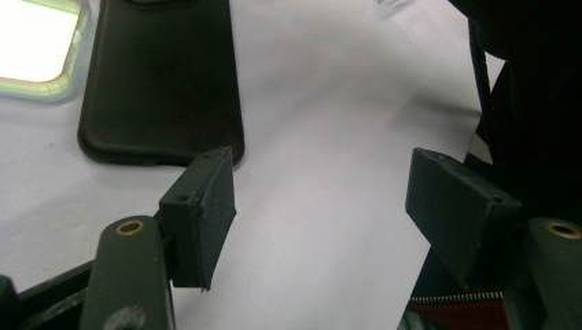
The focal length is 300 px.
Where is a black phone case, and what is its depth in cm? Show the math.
Pixel: (161, 113)
Opposite edges: (88, 82), (236, 82)
Apparent size = 236 - 88 = 148 px
Real size ≈ 7.6 cm
Depth = focal length * real size / apparent size = 300 * 7.6 / 148 = 15.4 cm
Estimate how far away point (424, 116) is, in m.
0.28
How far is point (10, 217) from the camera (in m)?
0.11
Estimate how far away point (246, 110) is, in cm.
18.9
